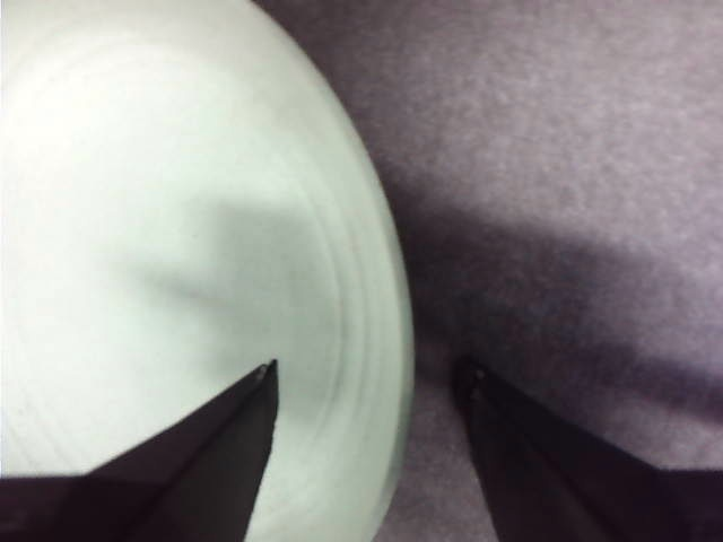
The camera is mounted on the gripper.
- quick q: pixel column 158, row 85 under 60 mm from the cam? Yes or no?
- no
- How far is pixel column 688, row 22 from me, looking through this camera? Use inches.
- The depth is 4.1 in.
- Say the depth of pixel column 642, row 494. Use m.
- About 0.061 m from the camera.
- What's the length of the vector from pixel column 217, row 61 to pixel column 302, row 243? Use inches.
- That's roughly 2.0 in.
